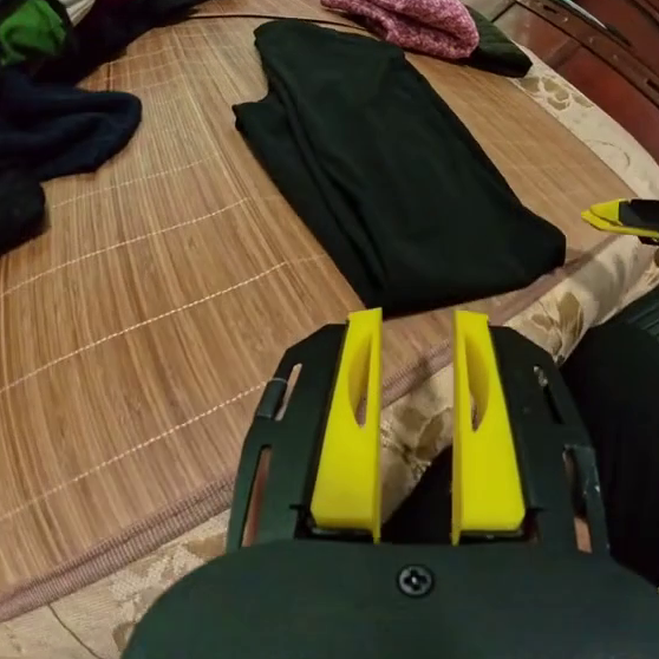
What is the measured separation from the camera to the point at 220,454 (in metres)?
0.21

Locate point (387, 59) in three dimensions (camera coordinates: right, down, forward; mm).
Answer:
(83, -531, 527)

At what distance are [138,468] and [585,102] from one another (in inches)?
60.50

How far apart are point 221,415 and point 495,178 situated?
1.548 ft

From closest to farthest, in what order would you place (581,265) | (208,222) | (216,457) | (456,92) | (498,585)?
(498,585), (216,457), (208,222), (581,265), (456,92)

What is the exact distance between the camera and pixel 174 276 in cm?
26.9

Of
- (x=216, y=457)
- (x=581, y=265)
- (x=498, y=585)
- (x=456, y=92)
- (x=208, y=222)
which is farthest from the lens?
(x=456, y=92)

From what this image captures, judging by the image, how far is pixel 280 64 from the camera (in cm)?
43.7

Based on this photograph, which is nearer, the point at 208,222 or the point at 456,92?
the point at 208,222

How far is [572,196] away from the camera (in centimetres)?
52.8

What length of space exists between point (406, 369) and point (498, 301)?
0.15m

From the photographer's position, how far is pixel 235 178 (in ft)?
1.08

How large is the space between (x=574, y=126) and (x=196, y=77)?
46.06 inches

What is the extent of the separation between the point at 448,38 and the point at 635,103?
795 millimetres

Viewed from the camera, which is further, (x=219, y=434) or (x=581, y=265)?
(x=581, y=265)

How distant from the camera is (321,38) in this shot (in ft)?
1.71

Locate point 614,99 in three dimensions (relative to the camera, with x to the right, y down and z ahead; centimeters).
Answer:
(102.4, -90.4, 76.3)

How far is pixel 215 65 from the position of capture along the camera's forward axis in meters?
0.45

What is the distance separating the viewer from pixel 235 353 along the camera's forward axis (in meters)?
0.25

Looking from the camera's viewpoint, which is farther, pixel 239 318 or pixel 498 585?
pixel 239 318

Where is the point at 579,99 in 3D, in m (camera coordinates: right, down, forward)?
(0.876, -0.882, 0.824)

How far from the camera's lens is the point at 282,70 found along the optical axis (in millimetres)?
424

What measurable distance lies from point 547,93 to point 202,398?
142.6 cm
